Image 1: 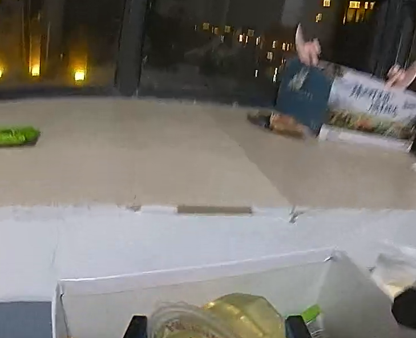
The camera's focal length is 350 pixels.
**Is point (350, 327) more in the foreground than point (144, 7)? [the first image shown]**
yes

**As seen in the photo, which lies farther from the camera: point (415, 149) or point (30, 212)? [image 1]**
point (415, 149)

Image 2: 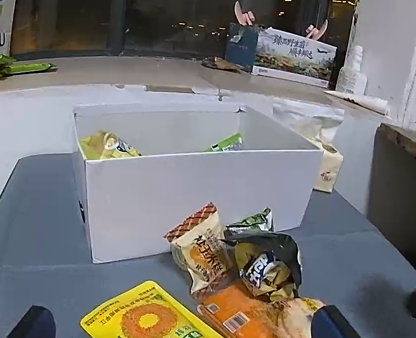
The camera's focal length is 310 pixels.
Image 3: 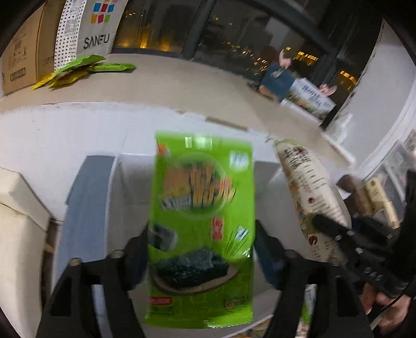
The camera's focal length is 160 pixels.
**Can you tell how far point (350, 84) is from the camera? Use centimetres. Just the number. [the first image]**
68.4

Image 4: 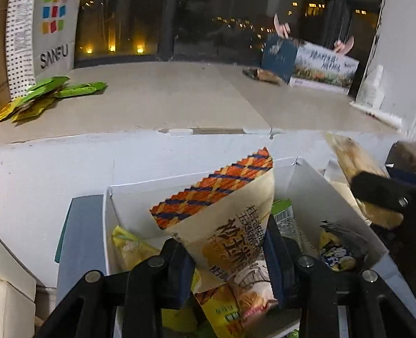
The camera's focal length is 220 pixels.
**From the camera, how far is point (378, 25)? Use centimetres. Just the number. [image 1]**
90.4

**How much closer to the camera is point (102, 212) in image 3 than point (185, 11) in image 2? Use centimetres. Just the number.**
76.9

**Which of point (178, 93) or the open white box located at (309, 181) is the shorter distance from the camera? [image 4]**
open white box located at (309, 181)

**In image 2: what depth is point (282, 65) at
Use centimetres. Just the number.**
91.2

